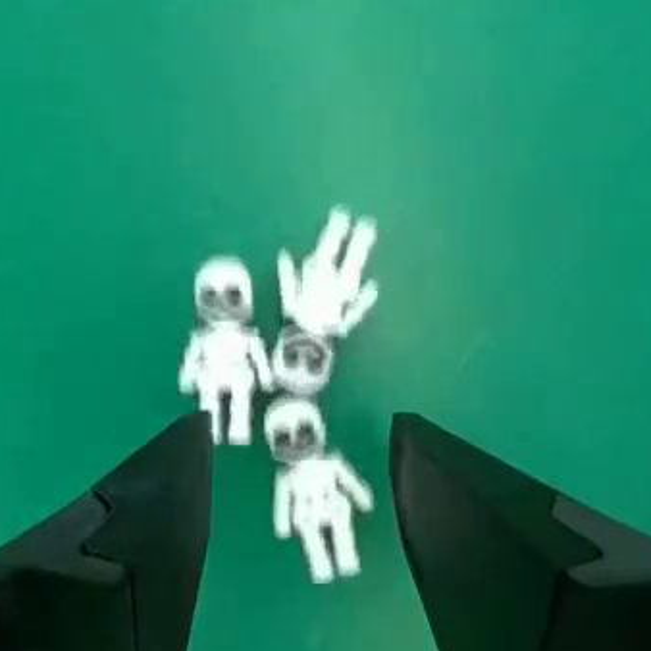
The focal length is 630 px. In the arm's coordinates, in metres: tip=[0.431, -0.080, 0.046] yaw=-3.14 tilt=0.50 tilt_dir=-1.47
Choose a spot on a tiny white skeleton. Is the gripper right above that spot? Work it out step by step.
Tiny white skeleton: pixel (224, 368)
Where the gripper would land: (299, 436)
Offset right in the picture ≈ -0.015 m
Offset up in the picture ≈ 0.013 m
Picture right, in the arm's axes = (cos(yaw), sin(yaw)) = (cos(-3.14), sin(-3.14)) = (-1.000, -0.002)
Picture up, in the arm's axes = (-sin(yaw), cos(yaw)) = (0.002, -1.000)
Move = offset right · picture right + offset up · picture up = -0.015 · (-1.000, -0.002) + 0.013 · (0.002, -1.000) = (0.015, -0.013) m
New position = tip + move = (0.431, -0.080) + (0.015, -0.013) = (0.446, -0.093) m
Length of the move = √(0.015² + (-0.013)²) = 0.01985 m
Lined up (within 0.02 m)? 0.01985 < 0.02, so yes
